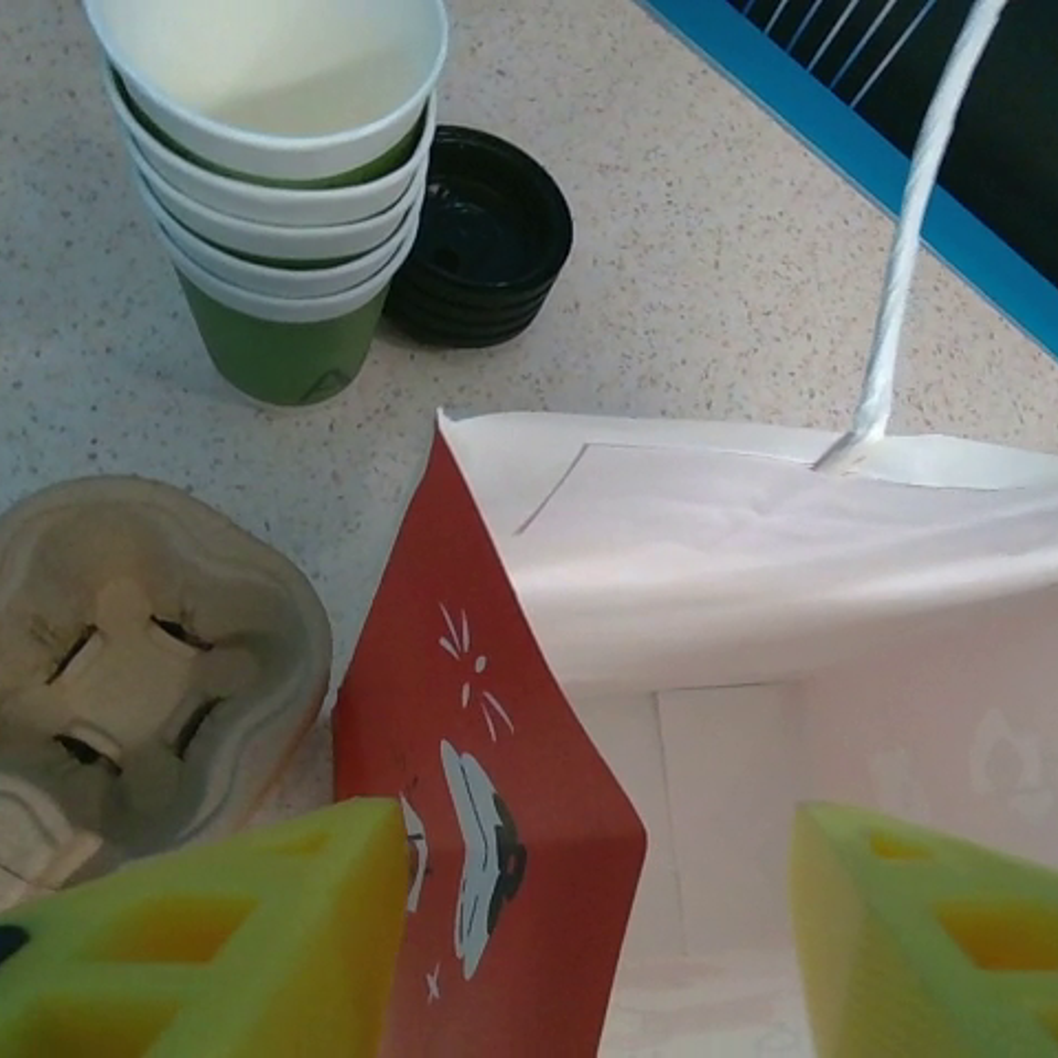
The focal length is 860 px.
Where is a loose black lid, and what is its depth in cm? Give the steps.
Location: (474, 232)
Endpoints: (458, 346), (515, 149)
Size in pixels = sqrt((515 - 458)^2 + (346 - 149)^2) = 205 px
True size ≈ 9.3 cm
Depth = focal length * true size / size in pixels = 860 * 9.3 / 205 = 39.0 cm
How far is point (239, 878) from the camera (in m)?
0.071
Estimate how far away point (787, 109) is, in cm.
53.4
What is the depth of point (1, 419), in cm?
33.4
